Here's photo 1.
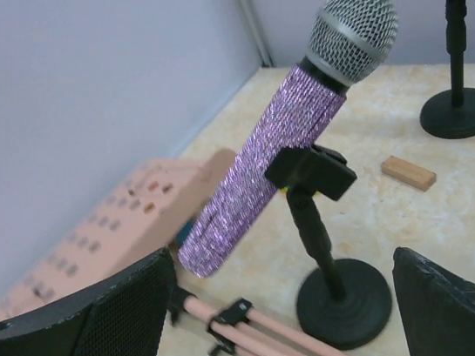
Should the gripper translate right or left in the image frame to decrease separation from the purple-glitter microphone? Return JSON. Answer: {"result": "right"}
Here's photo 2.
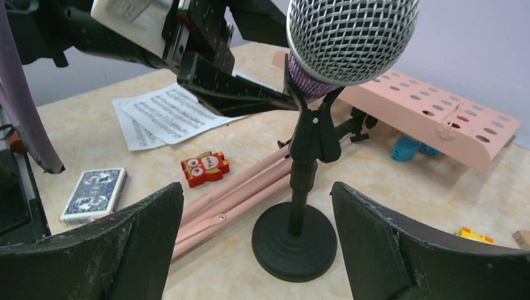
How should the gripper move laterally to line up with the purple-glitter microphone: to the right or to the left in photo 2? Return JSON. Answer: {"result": "right"}
